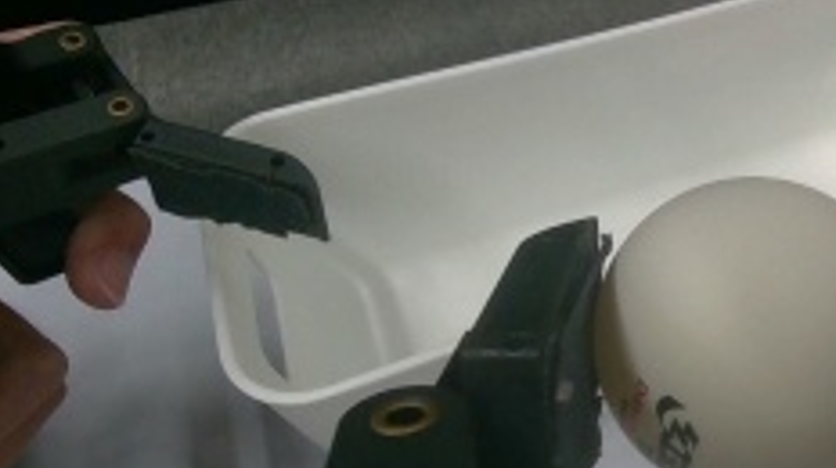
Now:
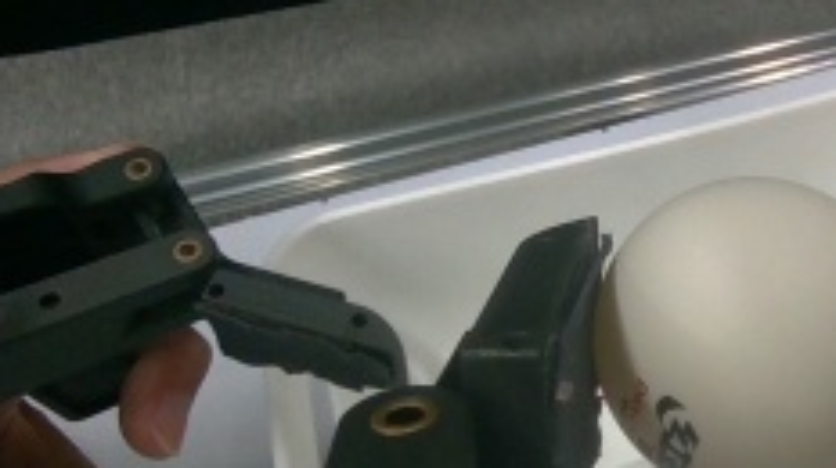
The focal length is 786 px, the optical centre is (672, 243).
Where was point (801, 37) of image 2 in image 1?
hidden
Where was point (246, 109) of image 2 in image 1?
[204, 101]
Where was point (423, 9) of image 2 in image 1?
out of view
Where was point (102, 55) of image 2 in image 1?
hidden
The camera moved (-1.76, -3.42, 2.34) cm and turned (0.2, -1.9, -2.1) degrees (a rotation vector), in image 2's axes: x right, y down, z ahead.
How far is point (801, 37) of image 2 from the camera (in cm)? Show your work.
Match in image 1: hidden, so can't triangulate
Depth ≈ 132.5 cm
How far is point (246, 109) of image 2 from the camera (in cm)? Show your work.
Match in image 1: (204, 101)
Lens distortion: small
With the camera's turn undone = (204, 101) rotated by (-0.2, 1.9, 2.1) degrees = (244, 90)
Shift in y = 90 − 109 = -19 px
Pixels from centre = 90 − 243 = -153 px
Depth = (focal length × move down − pixels from centre × move ahead) ÷ shift = (786 × (-3.42) − (-153) × 2.34) ÷ (-19) = (-2688.12 − (-358.02)) ÷ (-19) = -2330.1 ÷ (-19) = 122.6 cm
